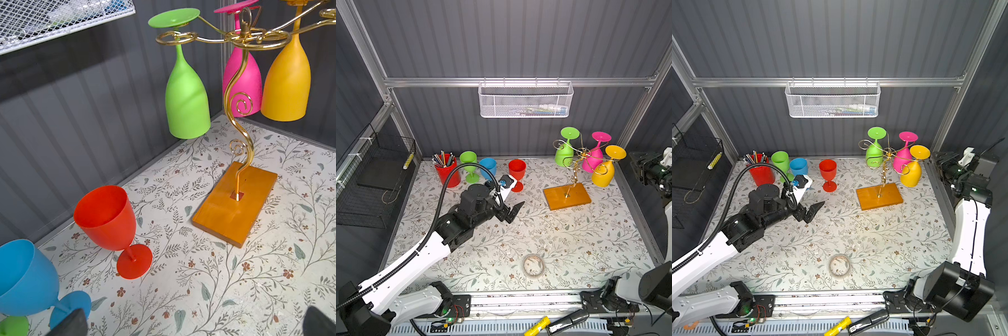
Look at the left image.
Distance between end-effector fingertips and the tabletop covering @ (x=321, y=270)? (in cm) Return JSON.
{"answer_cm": 38.9}
